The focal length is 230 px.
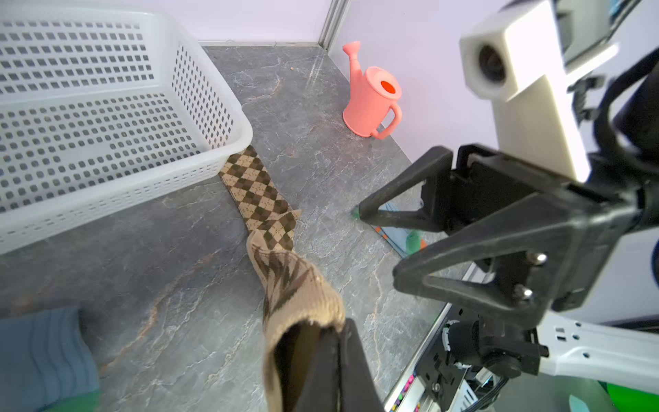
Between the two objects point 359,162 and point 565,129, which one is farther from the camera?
point 359,162

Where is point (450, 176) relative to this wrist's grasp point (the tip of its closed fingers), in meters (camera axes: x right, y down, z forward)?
(0.075, -0.066, 0.053)

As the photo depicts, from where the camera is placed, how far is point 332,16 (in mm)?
681

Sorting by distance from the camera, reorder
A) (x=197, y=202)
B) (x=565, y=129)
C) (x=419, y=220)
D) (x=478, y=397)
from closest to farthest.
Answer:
(x=565, y=129)
(x=419, y=220)
(x=197, y=202)
(x=478, y=397)

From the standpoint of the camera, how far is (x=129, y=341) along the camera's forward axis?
253 mm

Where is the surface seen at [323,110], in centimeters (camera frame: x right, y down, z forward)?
(-2.1, -21.3, 56.9)

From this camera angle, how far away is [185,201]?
34.2cm

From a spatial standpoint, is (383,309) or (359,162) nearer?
(383,309)

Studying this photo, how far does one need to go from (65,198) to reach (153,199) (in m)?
0.125

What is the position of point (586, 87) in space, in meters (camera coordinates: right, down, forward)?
(0.112, -0.048, 0.102)

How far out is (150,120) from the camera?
37.1cm

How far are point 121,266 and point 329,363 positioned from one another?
32.9 centimetres

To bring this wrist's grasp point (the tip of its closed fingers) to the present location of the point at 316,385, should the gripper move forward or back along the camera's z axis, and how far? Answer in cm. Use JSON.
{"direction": "back", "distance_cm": 3.2}

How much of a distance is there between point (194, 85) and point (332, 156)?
27.2 centimetres

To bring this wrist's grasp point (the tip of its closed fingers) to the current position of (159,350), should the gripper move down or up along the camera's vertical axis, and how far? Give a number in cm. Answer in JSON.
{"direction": "down", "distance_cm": 10.5}

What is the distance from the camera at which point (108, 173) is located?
1.023 feet

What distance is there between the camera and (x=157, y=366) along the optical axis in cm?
25.4

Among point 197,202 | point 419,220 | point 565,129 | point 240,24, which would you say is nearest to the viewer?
point 565,129

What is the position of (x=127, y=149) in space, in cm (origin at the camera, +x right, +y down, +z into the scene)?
(-29.7, -7.2, 33.5)

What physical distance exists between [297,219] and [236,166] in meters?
0.135

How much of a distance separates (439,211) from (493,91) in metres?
0.083

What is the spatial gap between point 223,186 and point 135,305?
18.2 cm

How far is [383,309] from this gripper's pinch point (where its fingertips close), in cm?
33.5

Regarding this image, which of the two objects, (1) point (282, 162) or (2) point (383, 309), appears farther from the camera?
(1) point (282, 162)

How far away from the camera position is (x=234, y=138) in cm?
32.7

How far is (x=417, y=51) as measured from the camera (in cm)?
56.7

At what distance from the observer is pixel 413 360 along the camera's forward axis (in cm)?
37.8
